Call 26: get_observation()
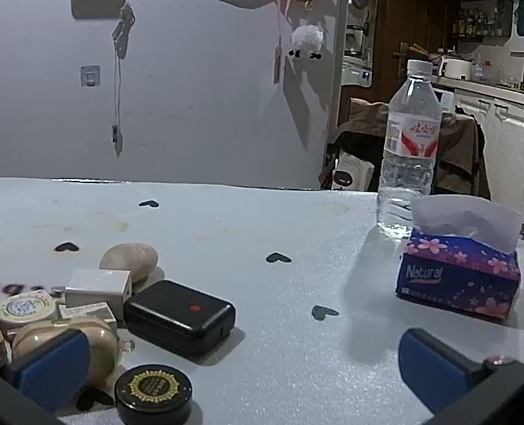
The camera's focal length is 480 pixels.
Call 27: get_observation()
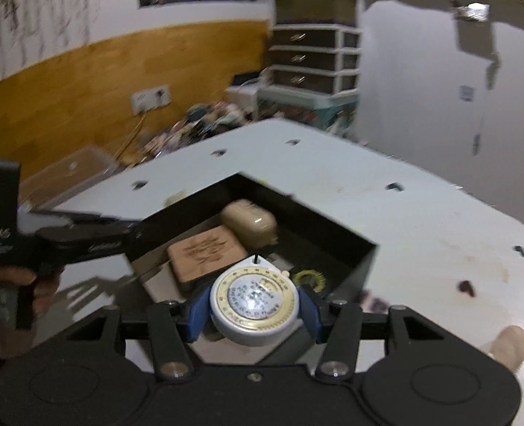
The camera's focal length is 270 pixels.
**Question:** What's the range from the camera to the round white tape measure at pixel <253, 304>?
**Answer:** approximately 11.6 cm

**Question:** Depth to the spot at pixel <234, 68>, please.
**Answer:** approximately 121.9 cm

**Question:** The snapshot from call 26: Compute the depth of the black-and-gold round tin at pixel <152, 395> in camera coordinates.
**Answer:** approximately 26.9 cm

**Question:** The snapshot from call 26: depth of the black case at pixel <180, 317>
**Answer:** approximately 34.5 cm

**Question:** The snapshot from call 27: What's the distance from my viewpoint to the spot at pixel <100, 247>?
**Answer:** approximately 18.8 cm

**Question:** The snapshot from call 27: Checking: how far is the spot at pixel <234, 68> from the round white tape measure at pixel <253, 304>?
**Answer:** approximately 134.7 cm

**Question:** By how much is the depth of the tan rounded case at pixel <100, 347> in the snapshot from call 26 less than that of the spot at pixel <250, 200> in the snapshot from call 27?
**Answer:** 5.6 cm

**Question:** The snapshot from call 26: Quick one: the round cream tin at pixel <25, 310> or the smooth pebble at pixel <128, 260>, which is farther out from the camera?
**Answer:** the smooth pebble

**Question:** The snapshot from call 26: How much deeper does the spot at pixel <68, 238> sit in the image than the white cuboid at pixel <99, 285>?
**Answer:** approximately 14.5 cm

